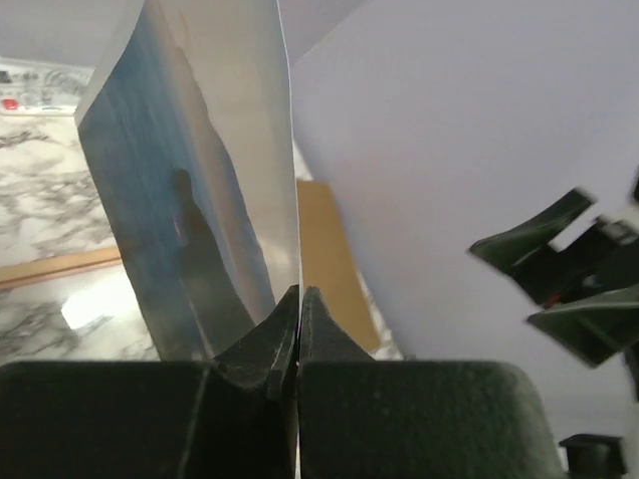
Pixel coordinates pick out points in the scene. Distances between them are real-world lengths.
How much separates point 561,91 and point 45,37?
783mm

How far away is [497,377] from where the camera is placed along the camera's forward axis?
0.108 feet

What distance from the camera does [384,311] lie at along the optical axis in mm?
973

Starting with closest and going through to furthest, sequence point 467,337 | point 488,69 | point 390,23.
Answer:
point 488,69, point 390,23, point 467,337

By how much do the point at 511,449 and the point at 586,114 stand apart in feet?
2.596

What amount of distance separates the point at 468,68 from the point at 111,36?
0.602 meters

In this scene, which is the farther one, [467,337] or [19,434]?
[467,337]

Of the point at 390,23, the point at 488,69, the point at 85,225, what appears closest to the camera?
the point at 85,225

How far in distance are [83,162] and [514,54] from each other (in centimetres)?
71.9

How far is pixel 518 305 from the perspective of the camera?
2.615ft

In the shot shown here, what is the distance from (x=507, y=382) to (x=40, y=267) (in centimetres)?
54.4

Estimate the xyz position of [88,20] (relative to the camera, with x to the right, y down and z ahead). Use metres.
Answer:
(-0.304, -0.289, 0.520)

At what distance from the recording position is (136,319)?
1.700ft

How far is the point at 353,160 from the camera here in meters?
0.915

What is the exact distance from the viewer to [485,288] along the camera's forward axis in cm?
82.6

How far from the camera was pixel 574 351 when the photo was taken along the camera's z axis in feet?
0.938

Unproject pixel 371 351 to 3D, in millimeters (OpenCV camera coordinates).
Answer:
(114, 248, 863)

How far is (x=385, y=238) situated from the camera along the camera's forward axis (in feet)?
3.017

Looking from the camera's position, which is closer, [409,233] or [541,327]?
[541,327]

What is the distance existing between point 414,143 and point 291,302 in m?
0.767

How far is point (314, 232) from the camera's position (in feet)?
2.845

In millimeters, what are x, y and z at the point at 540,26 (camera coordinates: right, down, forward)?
(371, -358, 656)

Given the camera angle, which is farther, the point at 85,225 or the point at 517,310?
the point at 517,310
